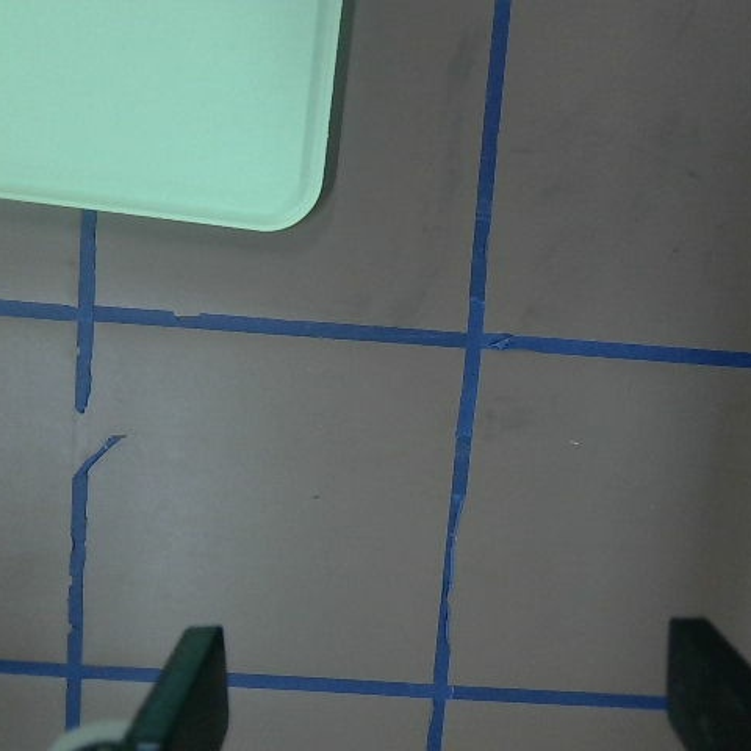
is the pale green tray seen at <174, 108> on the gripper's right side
Nope
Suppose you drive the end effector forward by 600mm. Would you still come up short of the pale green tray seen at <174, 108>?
Nope
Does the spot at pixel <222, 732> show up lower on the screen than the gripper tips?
Yep
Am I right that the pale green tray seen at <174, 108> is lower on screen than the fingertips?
Nope
